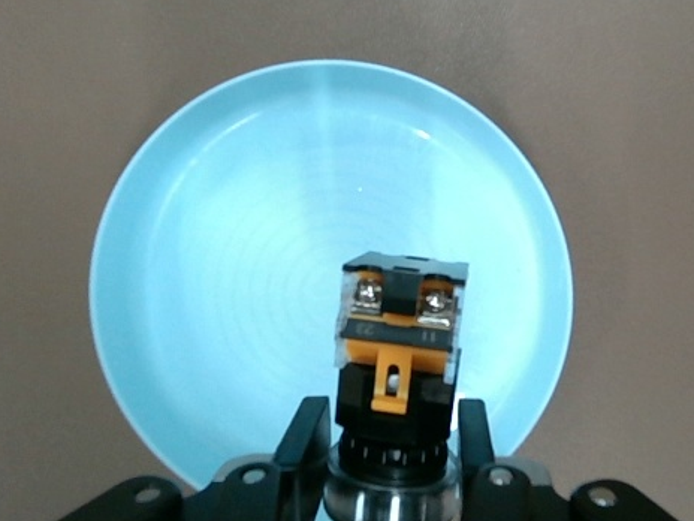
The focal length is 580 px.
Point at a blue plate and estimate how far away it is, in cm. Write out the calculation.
Position in the image: (301, 166)
Endpoints: (90, 291), (564, 240)
Size in the image = sqrt((564 - 90)^2 + (291 - 240)^2) = 477 px
Real size ≈ 18.3 cm
Distance = focal length * real size / size in the image = 580 * 18.3 / 477 = 22.3 cm
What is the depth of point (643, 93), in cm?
23.5
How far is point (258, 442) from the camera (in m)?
0.24
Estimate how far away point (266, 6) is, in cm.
22.6
